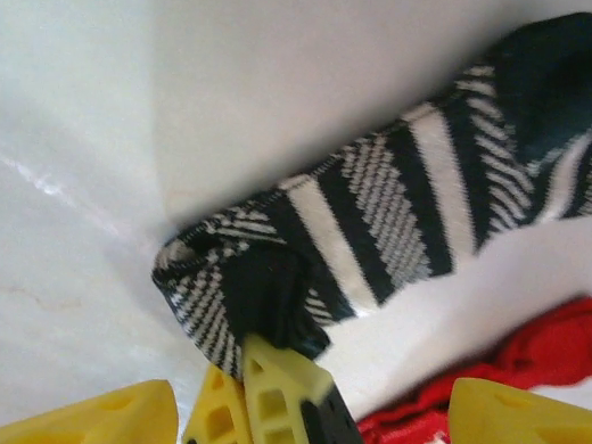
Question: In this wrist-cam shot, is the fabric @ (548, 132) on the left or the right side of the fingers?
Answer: right

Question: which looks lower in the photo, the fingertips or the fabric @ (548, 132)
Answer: the fingertips

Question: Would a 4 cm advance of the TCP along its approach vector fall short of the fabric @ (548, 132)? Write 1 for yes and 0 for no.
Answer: 1

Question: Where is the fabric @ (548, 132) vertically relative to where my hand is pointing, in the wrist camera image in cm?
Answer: up: 3.8

